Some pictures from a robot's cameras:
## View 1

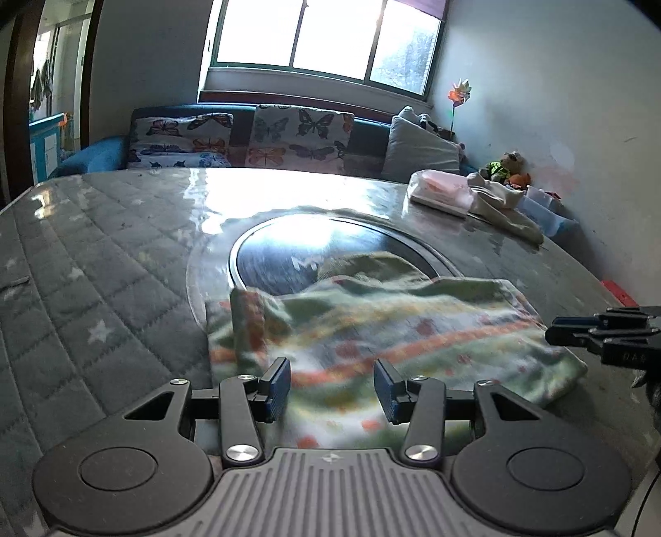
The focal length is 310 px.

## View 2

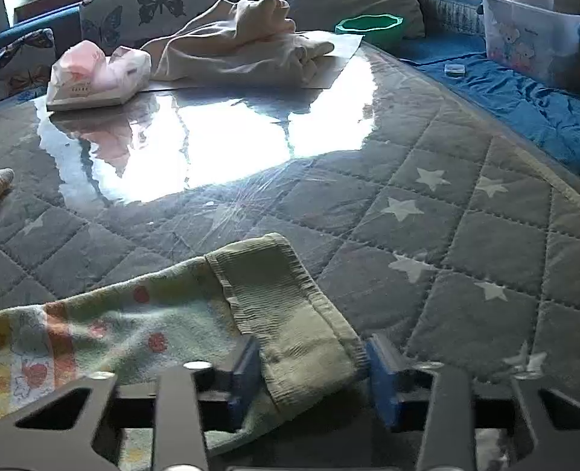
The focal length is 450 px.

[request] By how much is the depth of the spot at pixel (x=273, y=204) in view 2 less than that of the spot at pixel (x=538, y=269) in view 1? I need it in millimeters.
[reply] 177 mm
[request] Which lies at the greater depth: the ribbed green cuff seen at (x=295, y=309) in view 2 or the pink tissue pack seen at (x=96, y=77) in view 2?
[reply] the pink tissue pack
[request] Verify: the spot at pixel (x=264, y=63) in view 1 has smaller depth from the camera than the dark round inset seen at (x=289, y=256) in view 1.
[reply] no
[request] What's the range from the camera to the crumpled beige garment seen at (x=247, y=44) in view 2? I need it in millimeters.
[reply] 473 mm
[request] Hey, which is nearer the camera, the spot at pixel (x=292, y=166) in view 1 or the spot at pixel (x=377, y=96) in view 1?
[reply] the spot at pixel (x=292, y=166) in view 1
